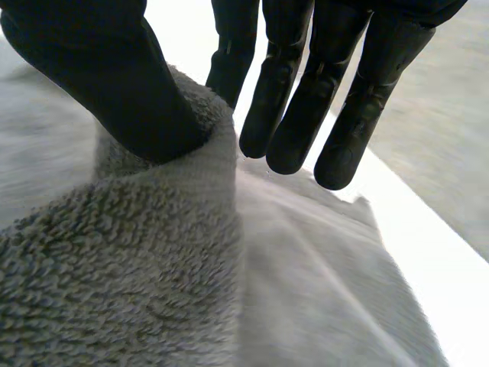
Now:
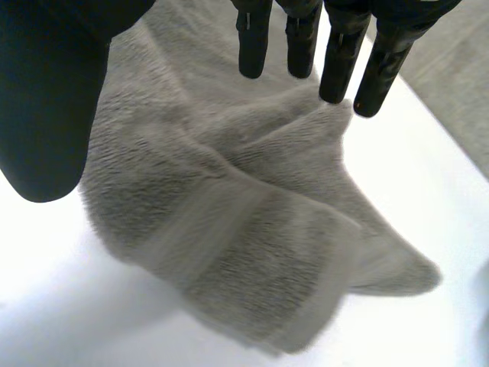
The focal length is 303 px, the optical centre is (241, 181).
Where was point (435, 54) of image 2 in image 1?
[471, 190]
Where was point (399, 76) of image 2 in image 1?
[432, 210]
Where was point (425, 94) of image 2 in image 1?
[467, 232]
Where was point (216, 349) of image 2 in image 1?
out of view
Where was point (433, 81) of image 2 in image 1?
[475, 218]
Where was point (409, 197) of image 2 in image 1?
out of view
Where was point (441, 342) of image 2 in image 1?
out of view
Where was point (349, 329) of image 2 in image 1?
out of view
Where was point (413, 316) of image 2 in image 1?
out of view
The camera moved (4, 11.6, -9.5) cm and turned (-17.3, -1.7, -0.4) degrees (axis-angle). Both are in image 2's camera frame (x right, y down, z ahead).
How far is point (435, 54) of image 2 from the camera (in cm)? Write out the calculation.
Match in image 1: (471, 190)
Lens distortion: small
Without the rotation = (471, 190) rotated by (17.3, 1.7, 0.4) degrees = (495, 97)
Parallax in x = 495 - 435 = 60 px
Pixels from centre = 495 - 241 = 254 px
Depth = (focal length * move right - pixels from centre * move ahead) / parallax = (303 * 4 - 254 * (-9.5)) / 60 = (1212 - (-2413)) / 60 = 3625 / 60 = 60.4 cm
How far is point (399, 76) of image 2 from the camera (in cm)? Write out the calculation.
Match in image 1: (432, 210)
Lens distortion: small
Without the rotation = (432, 210) rotated by (17.3, 1.7, 0.4) degrees = (448, 119)
Parallax in x = 448 - 399 = 49 px
Pixels from centre = 448 - 241 = 207 px
Depth = (focal length * move right - pixels from centre * move ahead) / parallax = (303 * 4 - 207 * (-9.5)) / 49 = (1212 - (-1966.5)) / 49 = 3178.5 / 49 = 64.9 cm
